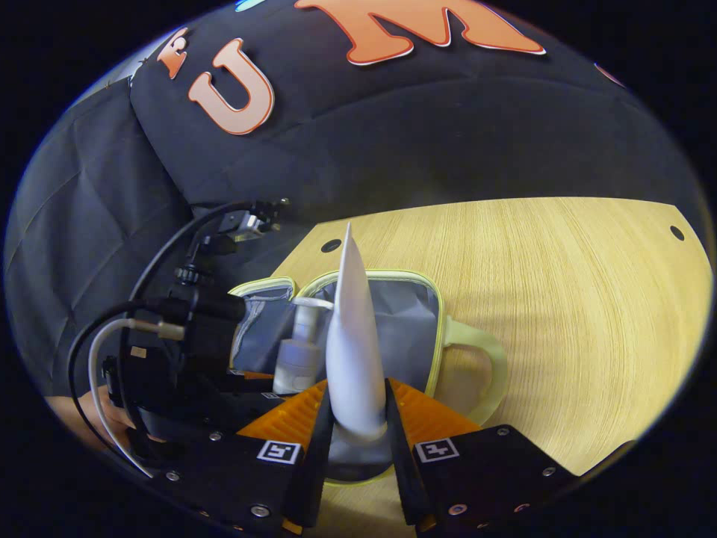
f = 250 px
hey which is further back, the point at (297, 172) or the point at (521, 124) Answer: the point at (297, 172)
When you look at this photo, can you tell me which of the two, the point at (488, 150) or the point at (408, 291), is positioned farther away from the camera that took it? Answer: the point at (488, 150)
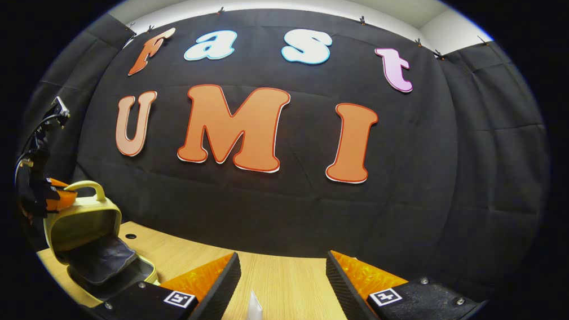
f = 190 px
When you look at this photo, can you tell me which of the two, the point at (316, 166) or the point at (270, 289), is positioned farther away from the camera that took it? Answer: the point at (316, 166)
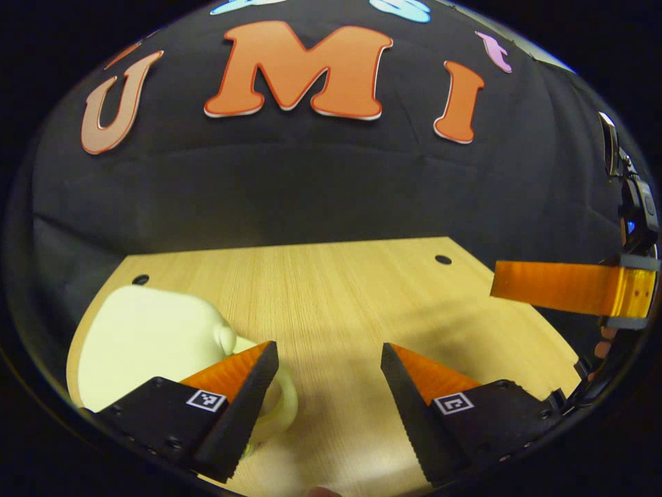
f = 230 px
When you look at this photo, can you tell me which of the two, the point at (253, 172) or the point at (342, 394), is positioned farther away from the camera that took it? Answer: the point at (253, 172)
